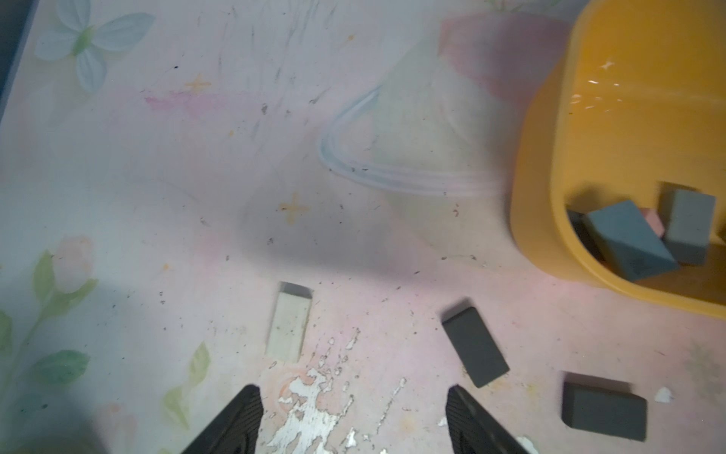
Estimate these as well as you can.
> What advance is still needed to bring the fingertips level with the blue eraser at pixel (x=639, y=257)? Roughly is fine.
0.07 m.
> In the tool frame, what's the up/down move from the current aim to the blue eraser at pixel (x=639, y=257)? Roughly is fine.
0.01 m up.
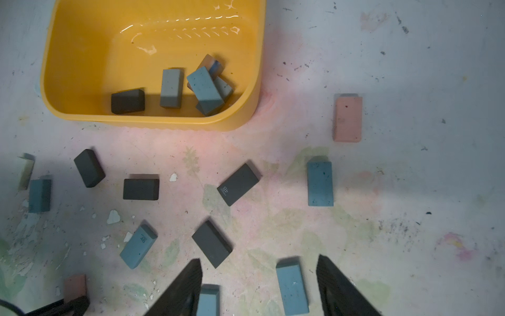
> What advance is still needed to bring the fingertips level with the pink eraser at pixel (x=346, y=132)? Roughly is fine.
0.12 m.
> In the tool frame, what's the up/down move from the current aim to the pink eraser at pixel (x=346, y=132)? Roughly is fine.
0.03 m up.
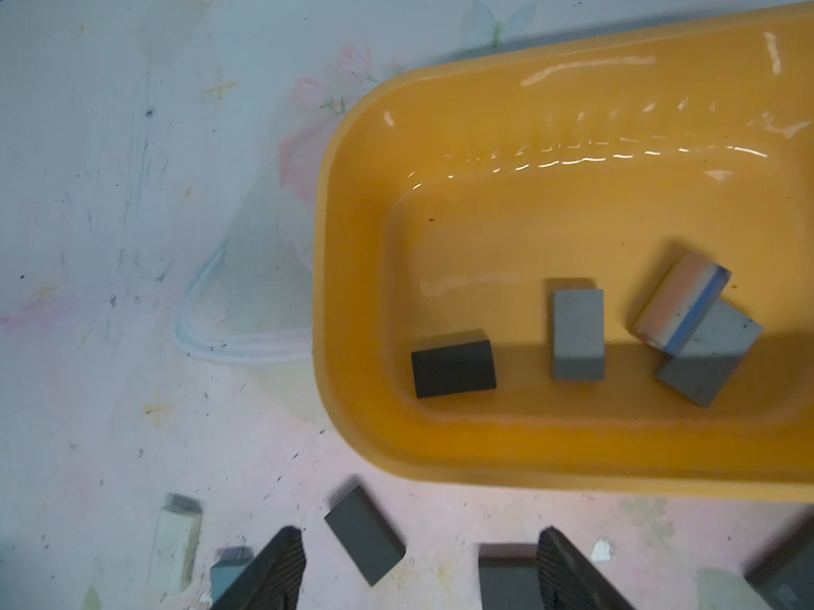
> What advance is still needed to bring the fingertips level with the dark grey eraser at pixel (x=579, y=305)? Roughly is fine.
0.10 m.
